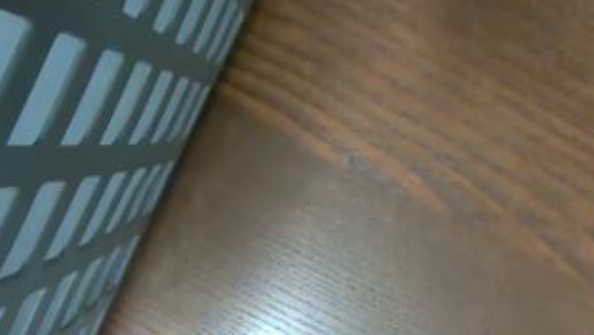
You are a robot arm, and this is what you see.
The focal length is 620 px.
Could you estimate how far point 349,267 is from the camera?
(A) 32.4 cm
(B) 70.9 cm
(A)
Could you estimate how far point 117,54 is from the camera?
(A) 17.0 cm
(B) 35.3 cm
(A)
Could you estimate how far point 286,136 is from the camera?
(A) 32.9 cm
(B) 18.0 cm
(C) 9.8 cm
(A)
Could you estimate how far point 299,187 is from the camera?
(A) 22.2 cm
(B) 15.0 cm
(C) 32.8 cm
(C)
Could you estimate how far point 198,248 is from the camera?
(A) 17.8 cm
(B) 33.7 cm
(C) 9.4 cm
(B)
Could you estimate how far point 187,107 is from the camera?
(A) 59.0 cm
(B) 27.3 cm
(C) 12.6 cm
(B)
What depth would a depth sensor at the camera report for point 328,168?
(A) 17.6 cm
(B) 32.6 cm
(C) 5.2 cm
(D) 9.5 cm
(B)
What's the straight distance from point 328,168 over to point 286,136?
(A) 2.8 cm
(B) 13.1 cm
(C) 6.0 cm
(A)
